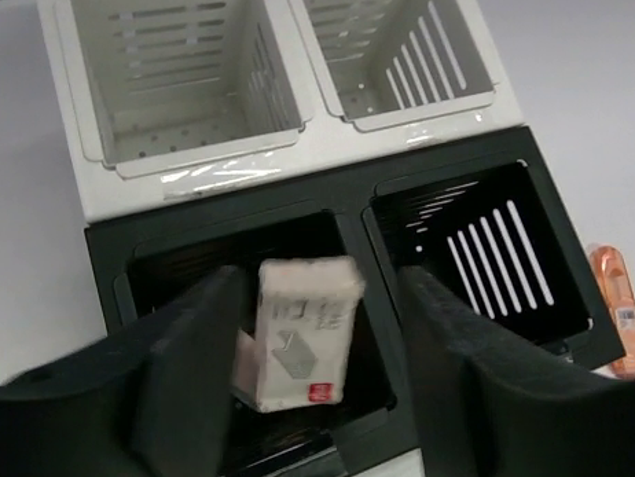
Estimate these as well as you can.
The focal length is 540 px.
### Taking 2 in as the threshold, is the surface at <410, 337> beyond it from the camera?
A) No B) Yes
B

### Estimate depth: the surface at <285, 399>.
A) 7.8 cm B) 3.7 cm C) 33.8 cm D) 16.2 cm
D

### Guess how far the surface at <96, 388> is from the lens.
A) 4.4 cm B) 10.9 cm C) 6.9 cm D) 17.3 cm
C

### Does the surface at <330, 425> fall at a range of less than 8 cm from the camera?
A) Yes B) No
B

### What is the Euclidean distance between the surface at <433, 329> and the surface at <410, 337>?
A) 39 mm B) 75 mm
A

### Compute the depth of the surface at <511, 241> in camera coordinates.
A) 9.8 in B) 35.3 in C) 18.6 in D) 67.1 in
A

